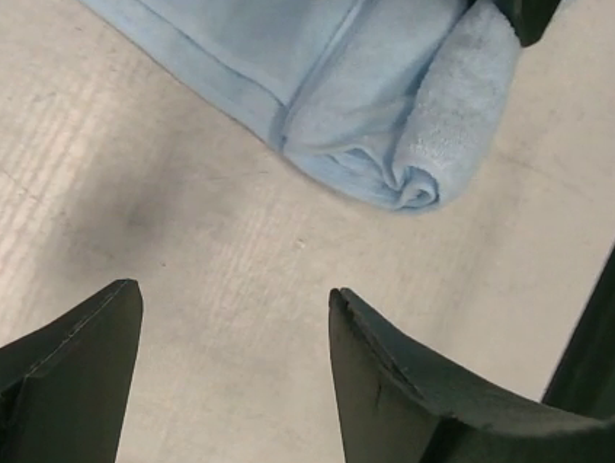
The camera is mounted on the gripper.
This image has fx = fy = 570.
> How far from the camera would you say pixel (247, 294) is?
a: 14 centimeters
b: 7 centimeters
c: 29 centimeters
c: 29 centimeters
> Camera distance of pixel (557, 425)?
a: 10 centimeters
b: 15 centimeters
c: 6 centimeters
c: 6 centimeters
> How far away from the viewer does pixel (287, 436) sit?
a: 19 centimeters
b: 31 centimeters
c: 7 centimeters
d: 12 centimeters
b: 31 centimeters
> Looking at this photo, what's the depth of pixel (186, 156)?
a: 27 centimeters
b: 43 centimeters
a: 27 centimeters
